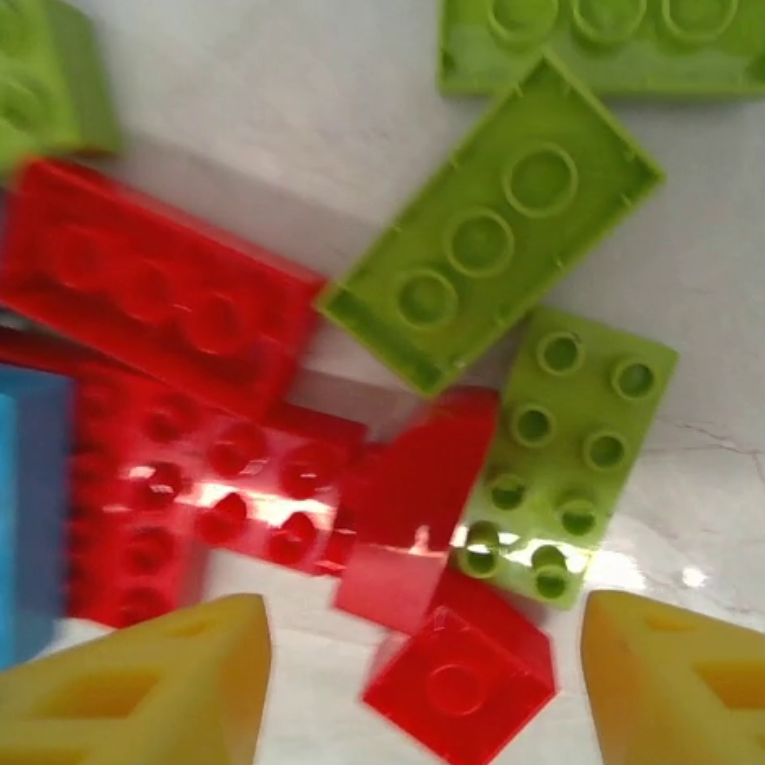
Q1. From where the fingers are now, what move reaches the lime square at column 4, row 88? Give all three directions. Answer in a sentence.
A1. The lime square at column 4, row 88 is 3.4 in to the left, 2.8 in up and 2.9 in forward.

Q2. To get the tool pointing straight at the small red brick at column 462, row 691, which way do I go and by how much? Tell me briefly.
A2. About 0.4 in to the right and 1.9 in down.

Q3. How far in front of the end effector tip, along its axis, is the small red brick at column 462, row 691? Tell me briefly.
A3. Roughly 1.0 in ahead of the tips.

